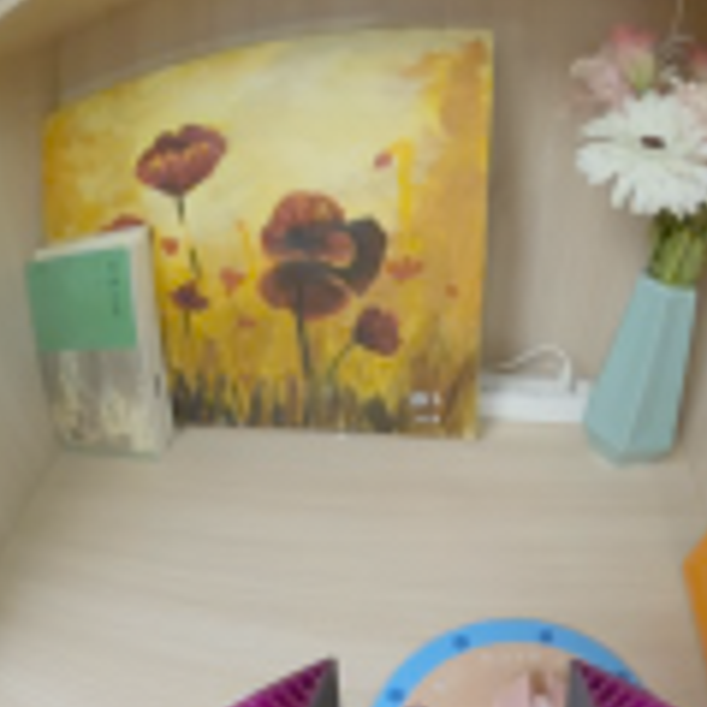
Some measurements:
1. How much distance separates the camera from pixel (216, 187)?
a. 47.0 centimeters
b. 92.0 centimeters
a. 47.0 centimeters
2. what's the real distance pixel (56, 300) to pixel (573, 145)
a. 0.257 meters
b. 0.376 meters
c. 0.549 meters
c. 0.549 meters
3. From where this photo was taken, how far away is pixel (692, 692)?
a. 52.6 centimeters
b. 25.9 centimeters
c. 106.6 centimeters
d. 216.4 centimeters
b. 25.9 centimeters
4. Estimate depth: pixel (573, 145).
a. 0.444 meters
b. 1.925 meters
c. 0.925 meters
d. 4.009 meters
a. 0.444 meters
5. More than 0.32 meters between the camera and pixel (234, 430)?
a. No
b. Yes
b. Yes
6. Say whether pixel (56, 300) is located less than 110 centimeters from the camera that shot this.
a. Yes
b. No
a. Yes
